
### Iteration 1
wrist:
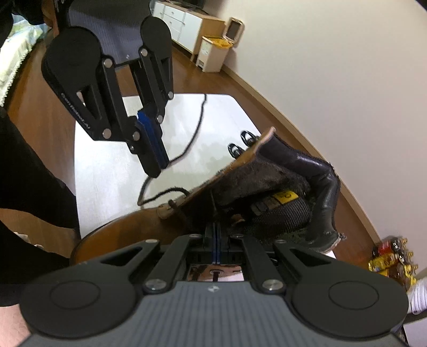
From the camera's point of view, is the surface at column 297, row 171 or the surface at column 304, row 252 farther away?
the surface at column 297, row 171
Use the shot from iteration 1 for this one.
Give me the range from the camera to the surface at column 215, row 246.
9.8 cm
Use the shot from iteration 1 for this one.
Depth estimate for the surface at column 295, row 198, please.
17.1 cm

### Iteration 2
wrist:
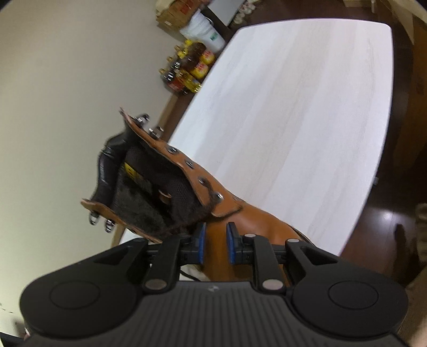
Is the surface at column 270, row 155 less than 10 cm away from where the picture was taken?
no
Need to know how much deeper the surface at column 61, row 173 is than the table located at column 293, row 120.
100.9 cm
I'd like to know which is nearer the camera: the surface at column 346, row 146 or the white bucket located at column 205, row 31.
the surface at column 346, row 146
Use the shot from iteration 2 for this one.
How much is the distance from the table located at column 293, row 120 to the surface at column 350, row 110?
8.1 cm
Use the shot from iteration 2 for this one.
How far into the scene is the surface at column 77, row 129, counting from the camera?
127.2 cm
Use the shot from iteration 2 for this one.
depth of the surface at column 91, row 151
138.8 cm
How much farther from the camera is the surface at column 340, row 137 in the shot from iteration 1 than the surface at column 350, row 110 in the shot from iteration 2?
119.3 cm
